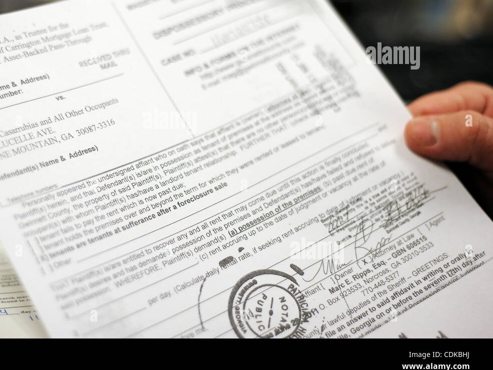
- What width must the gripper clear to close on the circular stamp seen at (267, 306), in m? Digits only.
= 0.044
